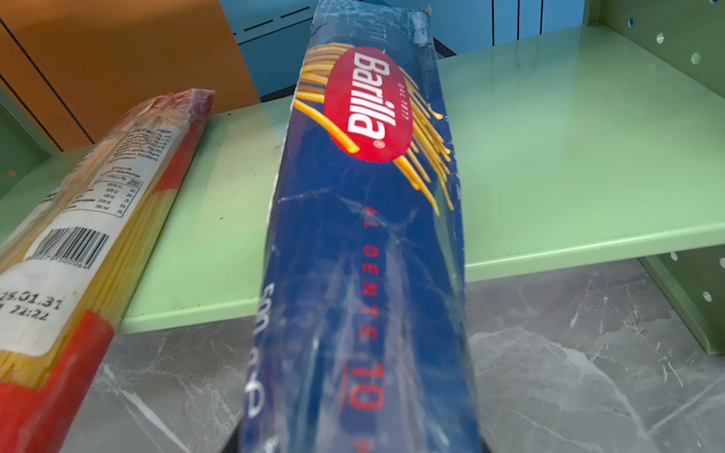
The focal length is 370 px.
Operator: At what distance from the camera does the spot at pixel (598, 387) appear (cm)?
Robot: 23 cm
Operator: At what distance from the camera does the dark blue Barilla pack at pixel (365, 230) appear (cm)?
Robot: 9 cm
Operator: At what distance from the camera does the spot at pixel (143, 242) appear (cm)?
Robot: 20 cm
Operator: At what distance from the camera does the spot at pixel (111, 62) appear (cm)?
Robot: 38 cm
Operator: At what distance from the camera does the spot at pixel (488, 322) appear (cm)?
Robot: 27 cm
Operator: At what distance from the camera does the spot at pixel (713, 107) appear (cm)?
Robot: 18 cm
